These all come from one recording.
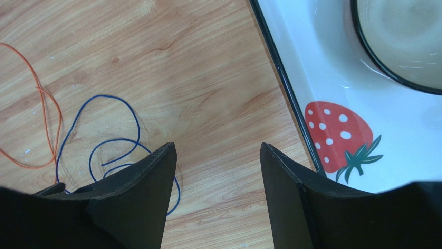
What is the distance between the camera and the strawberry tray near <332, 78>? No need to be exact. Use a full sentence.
From the lens, the strawberry tray near <332, 78> is about 8 inches away.

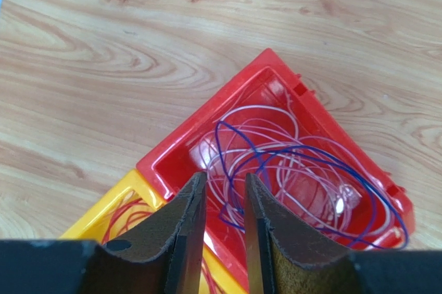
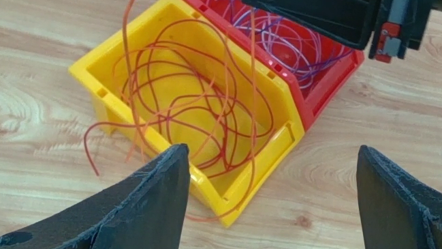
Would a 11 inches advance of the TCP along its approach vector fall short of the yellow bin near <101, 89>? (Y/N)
N

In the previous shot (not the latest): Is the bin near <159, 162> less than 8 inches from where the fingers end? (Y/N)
Y

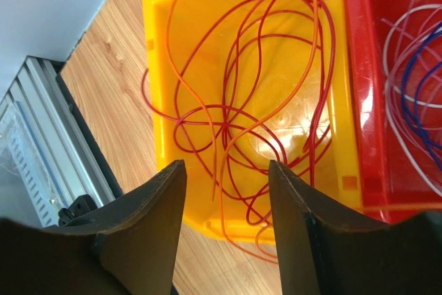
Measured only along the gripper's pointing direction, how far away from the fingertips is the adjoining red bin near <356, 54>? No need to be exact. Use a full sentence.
Moving straight along its axis, the tool tip reaches the level of the adjoining red bin near <356, 54> after 1 inch.

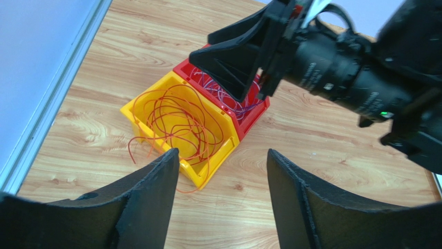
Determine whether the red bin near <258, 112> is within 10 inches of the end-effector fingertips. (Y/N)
N

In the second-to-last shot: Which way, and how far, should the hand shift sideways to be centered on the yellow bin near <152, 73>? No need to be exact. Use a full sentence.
The side-to-side move that centers the gripper on the yellow bin near <152, 73> is 2 inches to the left.

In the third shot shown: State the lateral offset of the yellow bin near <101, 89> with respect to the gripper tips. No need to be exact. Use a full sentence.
The left/right displacement of the yellow bin near <101, 89> relative to the tool tip is 5 inches to the left.

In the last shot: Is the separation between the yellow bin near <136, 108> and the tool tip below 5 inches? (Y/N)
N

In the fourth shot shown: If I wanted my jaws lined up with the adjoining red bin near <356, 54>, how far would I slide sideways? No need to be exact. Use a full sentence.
To be in line with the adjoining red bin near <356, 54>, the fingertips should slide 2 inches to the right.

